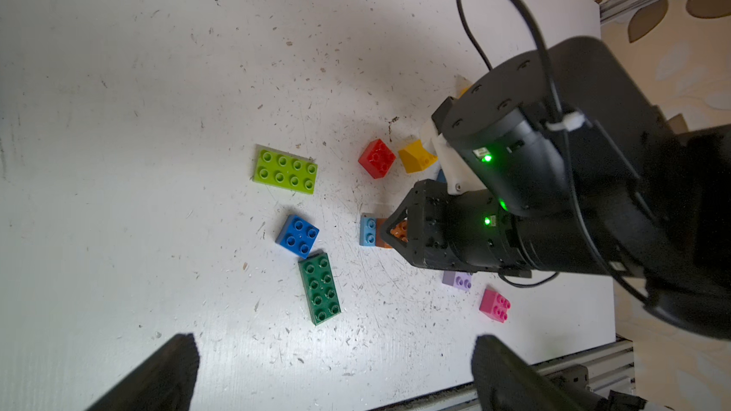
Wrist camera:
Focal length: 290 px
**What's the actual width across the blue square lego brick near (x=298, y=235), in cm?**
3.5 cm

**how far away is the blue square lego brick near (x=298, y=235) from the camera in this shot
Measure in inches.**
11.2 in

